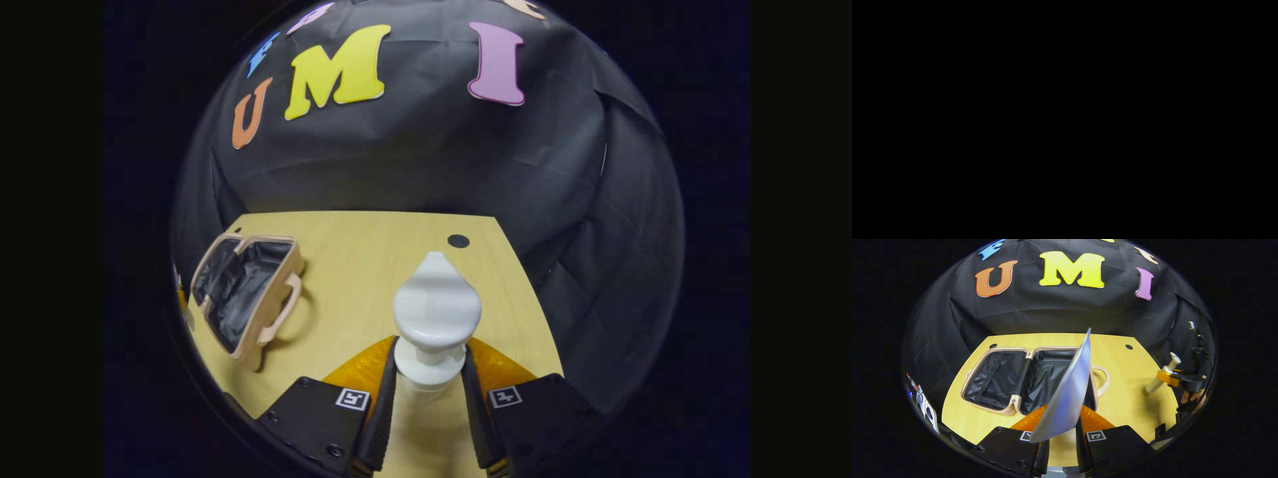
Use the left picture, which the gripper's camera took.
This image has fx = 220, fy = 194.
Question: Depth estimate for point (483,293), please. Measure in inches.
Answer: 15.6 in.

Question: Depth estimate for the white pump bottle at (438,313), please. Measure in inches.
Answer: 3.0 in.

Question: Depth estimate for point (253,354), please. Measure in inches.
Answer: 8.7 in.

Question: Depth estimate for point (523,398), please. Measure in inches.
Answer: 2.1 in.

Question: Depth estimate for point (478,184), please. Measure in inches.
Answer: 24.9 in.

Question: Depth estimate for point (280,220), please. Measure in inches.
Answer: 24.7 in.

